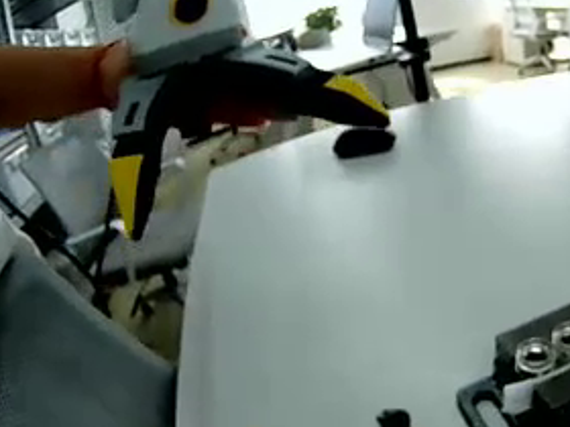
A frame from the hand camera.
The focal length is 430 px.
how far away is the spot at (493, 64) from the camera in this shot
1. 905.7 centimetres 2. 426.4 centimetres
2. 426.4 centimetres
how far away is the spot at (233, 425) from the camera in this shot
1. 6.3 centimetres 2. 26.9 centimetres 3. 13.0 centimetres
2. 26.9 centimetres
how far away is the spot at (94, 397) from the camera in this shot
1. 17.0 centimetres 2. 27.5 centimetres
2. 27.5 centimetres
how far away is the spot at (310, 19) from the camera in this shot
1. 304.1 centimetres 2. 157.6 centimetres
1. 304.1 centimetres
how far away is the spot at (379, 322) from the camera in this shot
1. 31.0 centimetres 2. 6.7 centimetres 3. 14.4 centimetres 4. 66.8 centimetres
1. 31.0 centimetres
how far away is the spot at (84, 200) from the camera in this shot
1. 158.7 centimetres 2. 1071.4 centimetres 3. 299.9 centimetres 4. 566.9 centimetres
1. 158.7 centimetres
